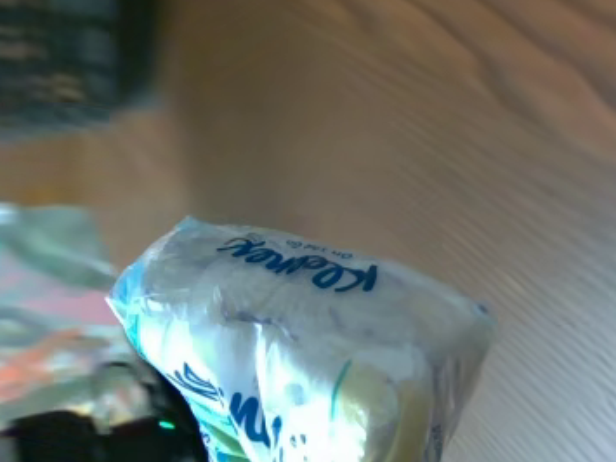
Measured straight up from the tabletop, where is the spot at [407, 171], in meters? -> 0.000
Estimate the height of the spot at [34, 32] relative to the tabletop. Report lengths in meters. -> 0.099
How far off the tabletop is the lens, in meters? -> 0.162
